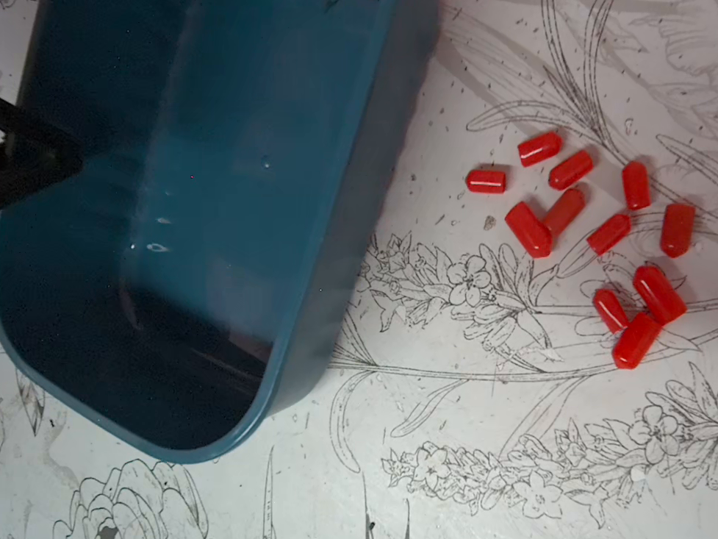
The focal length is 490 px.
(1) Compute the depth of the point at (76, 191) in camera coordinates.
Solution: roughly 282 millimeters
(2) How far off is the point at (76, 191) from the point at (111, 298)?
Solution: roughly 58 millimeters
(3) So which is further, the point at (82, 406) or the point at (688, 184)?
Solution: the point at (82, 406)
